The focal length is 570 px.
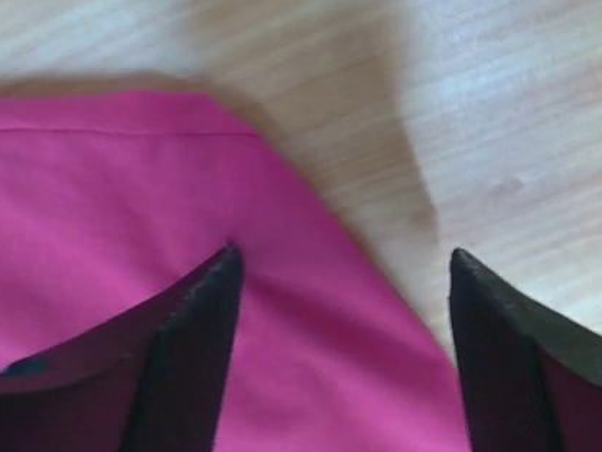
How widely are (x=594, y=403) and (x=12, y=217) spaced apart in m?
0.138

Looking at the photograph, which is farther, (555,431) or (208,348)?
(208,348)

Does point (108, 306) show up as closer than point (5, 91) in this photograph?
No

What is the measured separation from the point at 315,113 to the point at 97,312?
0.082 m

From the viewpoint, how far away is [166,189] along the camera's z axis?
0.147 meters

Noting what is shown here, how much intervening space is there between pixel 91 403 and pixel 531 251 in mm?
130

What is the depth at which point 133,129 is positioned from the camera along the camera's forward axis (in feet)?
0.445

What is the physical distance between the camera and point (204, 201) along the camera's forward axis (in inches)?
5.83

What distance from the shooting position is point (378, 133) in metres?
0.141

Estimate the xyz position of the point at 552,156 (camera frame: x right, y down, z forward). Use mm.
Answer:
(67, -18, 145)

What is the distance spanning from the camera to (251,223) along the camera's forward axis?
0.491 feet

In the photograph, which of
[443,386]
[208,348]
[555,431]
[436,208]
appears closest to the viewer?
[555,431]

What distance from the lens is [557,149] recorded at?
0.144 metres

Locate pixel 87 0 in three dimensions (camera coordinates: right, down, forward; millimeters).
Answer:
(-47, -50, 126)

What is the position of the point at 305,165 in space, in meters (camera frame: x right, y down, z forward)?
(0.001, -0.016, 0.146)

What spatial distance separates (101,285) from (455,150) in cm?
10.2

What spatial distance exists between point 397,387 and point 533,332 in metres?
0.090

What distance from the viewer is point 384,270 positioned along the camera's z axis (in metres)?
0.162

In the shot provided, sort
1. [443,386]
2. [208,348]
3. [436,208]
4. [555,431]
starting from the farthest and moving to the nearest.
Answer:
[443,386]
[436,208]
[208,348]
[555,431]

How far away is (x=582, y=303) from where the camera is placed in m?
0.169

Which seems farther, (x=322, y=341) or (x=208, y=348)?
(x=322, y=341)

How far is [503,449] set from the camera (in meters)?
0.097
